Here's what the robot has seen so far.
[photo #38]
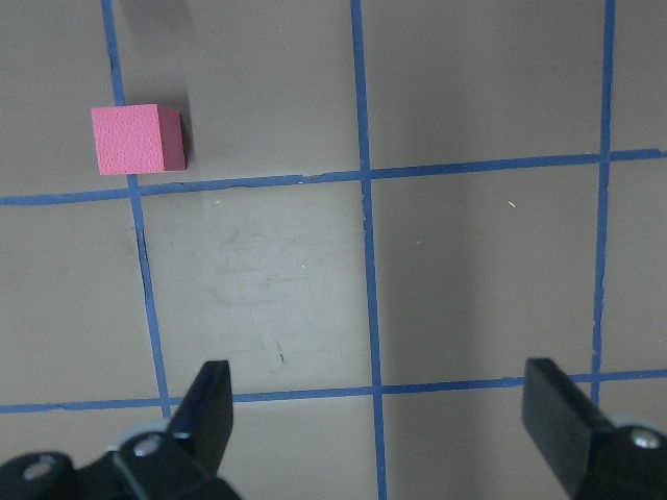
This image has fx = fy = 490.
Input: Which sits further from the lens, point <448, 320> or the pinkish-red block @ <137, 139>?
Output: Point <448, 320>.
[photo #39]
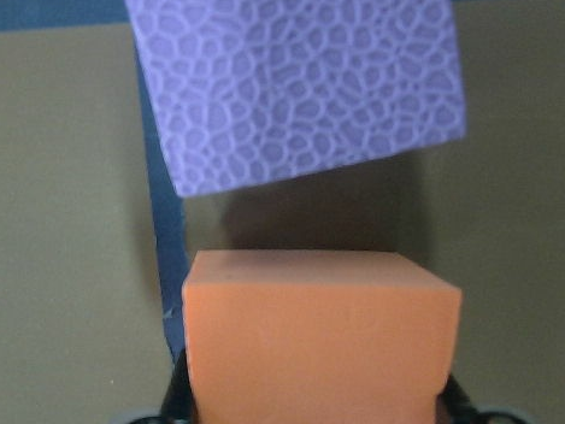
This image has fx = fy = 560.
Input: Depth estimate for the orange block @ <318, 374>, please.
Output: About 126 millimeters.
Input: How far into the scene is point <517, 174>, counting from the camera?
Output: About 179 millimeters.
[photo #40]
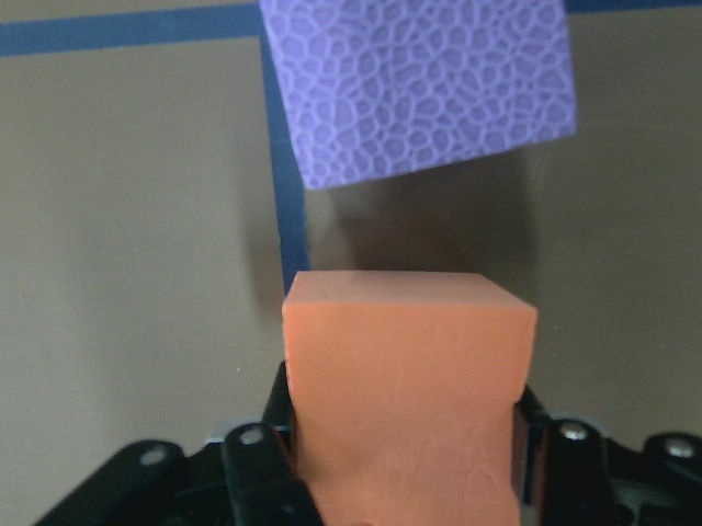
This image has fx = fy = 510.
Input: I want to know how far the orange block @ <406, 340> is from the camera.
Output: About 125 millimeters.
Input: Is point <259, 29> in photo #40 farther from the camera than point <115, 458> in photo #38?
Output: Yes.
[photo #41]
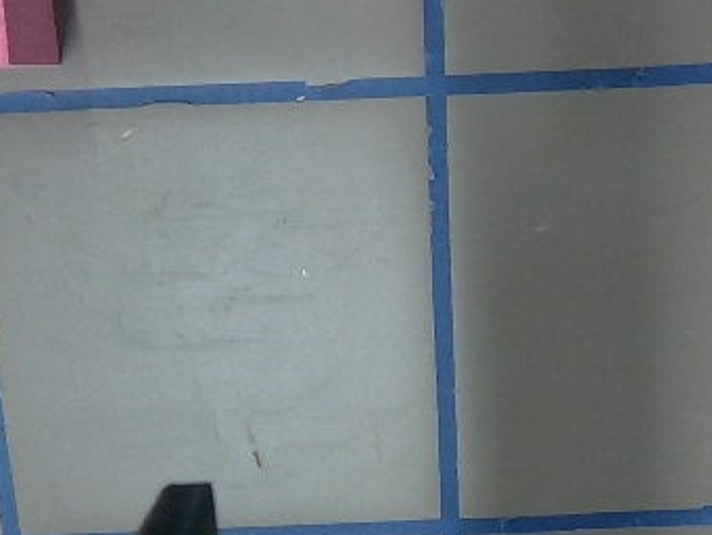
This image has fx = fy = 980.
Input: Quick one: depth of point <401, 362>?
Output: About 513 millimeters.
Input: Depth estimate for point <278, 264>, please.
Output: About 506 millimeters.
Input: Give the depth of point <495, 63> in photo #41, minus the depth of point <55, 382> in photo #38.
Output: -75 millimeters.
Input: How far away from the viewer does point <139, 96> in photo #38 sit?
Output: About 486 millimeters.
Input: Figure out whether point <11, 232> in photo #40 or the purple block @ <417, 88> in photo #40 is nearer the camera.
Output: The purple block @ <417, 88> in photo #40.
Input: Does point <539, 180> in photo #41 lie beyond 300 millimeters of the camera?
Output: Yes.
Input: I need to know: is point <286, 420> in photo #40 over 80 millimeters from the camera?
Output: Yes.
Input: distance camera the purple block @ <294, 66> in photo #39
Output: About 106 millimeters.
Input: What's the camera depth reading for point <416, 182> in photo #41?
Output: About 491 millimeters.
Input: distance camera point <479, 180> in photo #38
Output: About 495 millimeters.
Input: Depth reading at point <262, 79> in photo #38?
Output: About 481 millimeters.
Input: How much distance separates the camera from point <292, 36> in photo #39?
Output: About 106 millimeters.
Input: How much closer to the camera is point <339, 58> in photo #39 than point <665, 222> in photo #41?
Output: 378 millimeters.
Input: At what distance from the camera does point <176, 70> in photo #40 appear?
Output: About 166 millimeters.
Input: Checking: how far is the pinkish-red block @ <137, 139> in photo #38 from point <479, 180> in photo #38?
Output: About 330 millimeters.
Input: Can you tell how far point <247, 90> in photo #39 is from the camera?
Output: About 107 millimeters.
